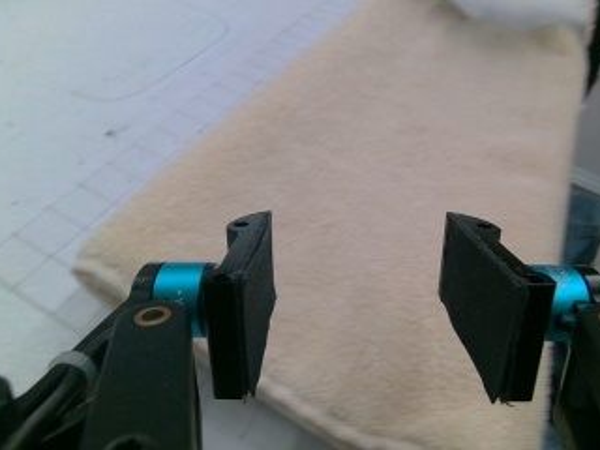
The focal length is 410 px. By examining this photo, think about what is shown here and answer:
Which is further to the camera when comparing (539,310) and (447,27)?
(447,27)

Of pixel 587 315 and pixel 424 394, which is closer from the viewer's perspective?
pixel 587 315

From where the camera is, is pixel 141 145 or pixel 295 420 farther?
pixel 141 145

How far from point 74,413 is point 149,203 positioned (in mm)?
154

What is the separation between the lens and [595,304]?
0.222 ft

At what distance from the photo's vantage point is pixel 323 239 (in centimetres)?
20.8

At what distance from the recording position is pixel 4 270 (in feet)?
0.608

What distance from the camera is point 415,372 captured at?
0.543 ft

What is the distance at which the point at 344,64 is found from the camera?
30.8 centimetres

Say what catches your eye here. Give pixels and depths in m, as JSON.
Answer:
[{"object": "towel", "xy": [390, 188], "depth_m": 0.236}]

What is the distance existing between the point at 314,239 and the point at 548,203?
14.8cm

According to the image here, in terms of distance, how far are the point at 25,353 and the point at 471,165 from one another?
9.91 inches

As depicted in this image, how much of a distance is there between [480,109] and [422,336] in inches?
7.77

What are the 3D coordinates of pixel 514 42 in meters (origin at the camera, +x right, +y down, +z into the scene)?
(0.195, -0.166, 0.359)

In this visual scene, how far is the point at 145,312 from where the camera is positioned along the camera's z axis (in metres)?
0.070

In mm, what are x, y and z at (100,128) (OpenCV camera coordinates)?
(-120, -58, 250)

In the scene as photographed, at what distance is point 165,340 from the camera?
2.48 inches

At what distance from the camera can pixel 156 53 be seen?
308 mm
